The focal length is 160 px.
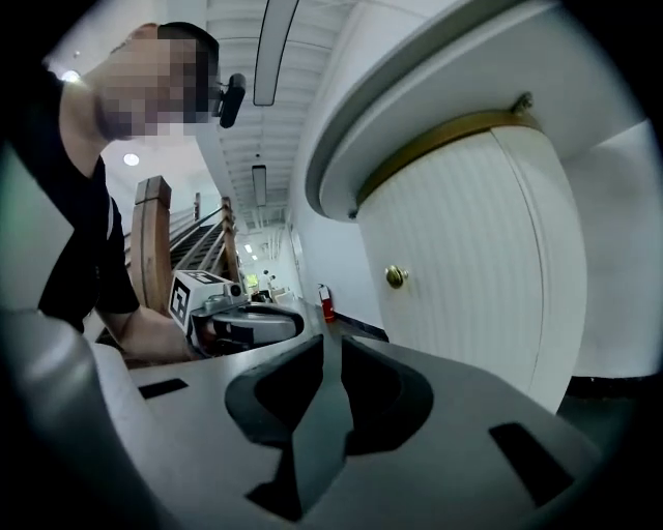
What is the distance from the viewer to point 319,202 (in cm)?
27.8

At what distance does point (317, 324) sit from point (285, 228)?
3.194 meters

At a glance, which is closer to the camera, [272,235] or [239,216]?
[239,216]

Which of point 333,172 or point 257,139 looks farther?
point 257,139

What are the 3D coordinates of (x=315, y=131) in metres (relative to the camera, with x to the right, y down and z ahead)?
(-0.192, -1.476, 1.453)

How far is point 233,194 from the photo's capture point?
2582 millimetres

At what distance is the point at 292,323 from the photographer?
0.165 m

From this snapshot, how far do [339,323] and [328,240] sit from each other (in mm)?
956

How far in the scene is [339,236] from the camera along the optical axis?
4.805 ft

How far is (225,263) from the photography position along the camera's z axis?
2.342m

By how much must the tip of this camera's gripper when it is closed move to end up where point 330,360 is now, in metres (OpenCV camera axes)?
(-0.004, 0.653, 0.912)

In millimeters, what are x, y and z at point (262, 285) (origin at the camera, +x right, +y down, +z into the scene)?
(-2180, 699, 4617)

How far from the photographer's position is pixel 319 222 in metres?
1.864

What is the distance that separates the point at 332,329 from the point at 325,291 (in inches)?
18.79

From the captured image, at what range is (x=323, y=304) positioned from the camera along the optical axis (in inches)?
74.12

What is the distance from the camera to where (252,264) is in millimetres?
4619

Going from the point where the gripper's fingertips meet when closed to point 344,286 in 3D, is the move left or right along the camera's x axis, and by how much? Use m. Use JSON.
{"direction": "right", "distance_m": 0.128}

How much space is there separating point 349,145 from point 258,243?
5084 mm

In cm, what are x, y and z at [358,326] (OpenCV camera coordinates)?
(25.7, 62.0, 144.4)

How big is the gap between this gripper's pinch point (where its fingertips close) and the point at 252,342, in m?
0.104

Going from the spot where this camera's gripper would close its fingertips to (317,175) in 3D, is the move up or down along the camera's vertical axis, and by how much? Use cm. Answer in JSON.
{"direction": "up", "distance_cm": 17.8}

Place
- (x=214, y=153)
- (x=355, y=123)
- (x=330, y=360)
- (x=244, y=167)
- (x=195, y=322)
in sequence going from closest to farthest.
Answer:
(x=355, y=123) < (x=195, y=322) < (x=330, y=360) < (x=214, y=153) < (x=244, y=167)

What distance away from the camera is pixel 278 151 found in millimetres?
2107

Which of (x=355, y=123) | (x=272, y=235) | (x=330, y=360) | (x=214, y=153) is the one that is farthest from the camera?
(x=272, y=235)

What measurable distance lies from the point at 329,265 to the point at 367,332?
858 millimetres

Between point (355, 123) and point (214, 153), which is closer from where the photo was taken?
point (355, 123)

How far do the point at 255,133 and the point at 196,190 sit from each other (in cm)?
441.8
